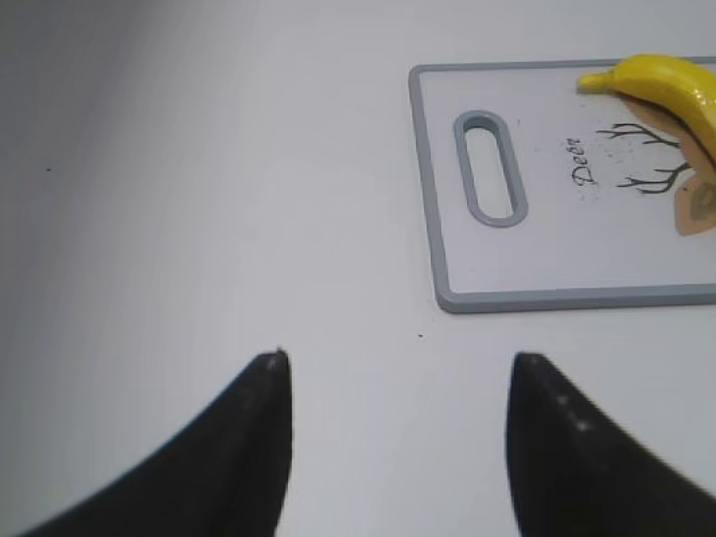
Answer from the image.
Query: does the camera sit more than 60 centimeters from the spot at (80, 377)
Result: Nope
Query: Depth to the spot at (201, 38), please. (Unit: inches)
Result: 21.6 inches
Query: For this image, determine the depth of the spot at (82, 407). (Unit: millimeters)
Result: 362 millimeters
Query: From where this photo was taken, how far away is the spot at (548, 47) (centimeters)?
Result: 53.6 centimeters
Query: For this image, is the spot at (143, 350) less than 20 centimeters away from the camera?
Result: Nope
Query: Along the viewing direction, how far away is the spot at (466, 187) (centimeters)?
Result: 44.0 centimeters
